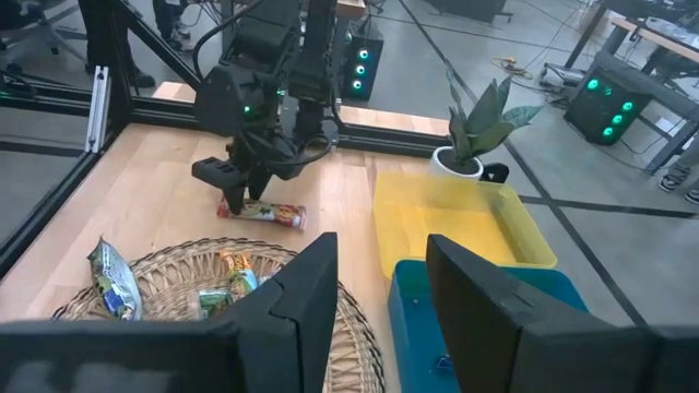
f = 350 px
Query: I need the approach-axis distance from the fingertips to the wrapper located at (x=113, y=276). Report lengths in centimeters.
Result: 25.5 cm
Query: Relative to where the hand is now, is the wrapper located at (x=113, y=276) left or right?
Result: Left
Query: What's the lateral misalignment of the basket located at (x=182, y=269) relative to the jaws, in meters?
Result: 0.230 m left
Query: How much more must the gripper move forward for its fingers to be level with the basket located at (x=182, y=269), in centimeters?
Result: 30.4 cm
